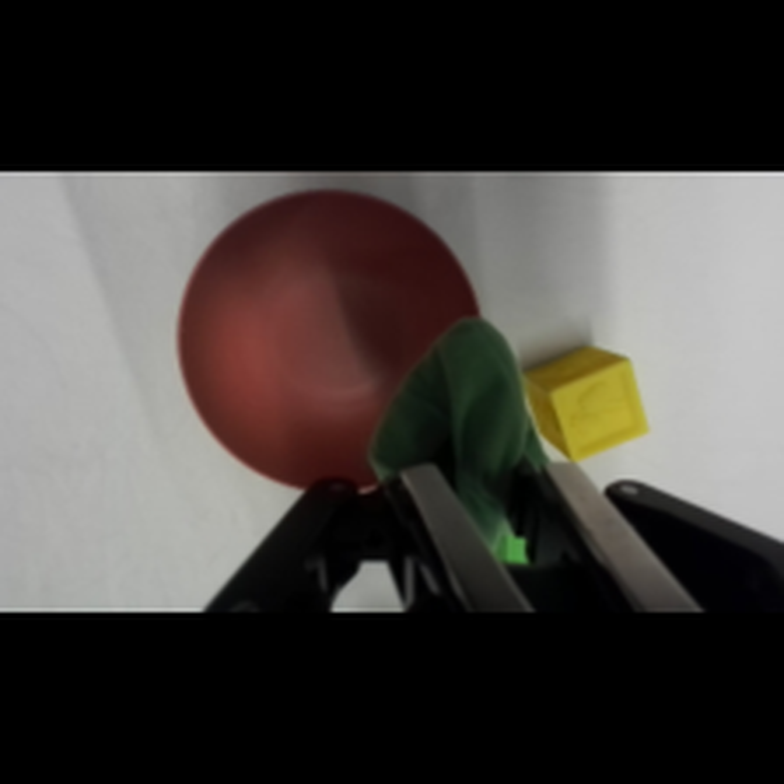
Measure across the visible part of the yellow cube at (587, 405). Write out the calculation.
True span: about 7.1 cm
Endpoints: (570, 352), (602, 448)
Span in the image = sqrt((602 - 570)^2 + (448 - 352)^2) = 101 px
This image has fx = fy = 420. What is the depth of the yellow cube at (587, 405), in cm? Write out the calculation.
Depth = focal length * true span / span in the image = 420 * 7.1 / 101 = 29.5 cm
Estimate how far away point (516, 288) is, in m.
0.302
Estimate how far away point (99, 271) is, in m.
0.278
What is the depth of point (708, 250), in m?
0.305
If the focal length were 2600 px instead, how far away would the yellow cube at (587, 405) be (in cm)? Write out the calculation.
Depth = focal length * true span / span in the image = 2600 * 7.1 / 101 = 182.8 cm
